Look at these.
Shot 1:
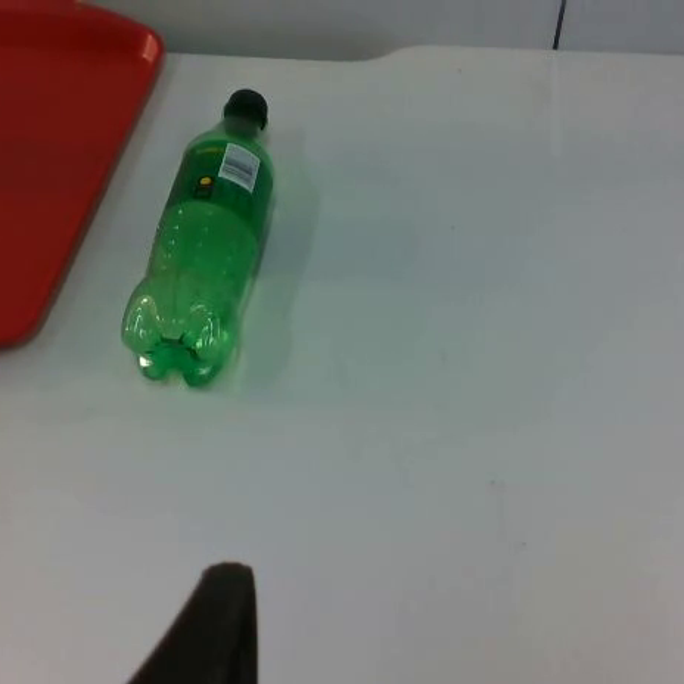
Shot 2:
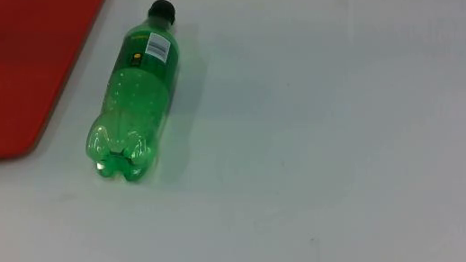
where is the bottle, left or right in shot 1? left
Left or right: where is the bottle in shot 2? left
